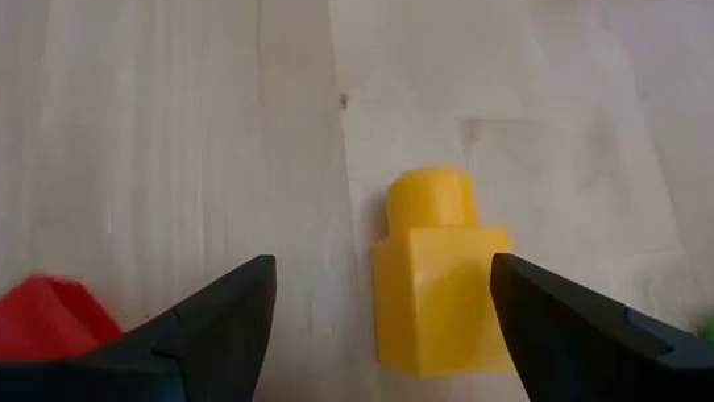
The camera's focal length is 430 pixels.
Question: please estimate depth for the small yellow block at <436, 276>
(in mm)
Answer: 113 mm.

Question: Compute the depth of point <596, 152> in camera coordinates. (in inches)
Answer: 7.1 in.

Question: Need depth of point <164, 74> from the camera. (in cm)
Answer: 13.6 cm.

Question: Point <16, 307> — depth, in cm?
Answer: 8.7 cm.

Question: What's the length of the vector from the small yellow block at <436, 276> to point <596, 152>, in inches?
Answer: 4.4 in.

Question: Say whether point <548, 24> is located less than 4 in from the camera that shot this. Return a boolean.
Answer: False

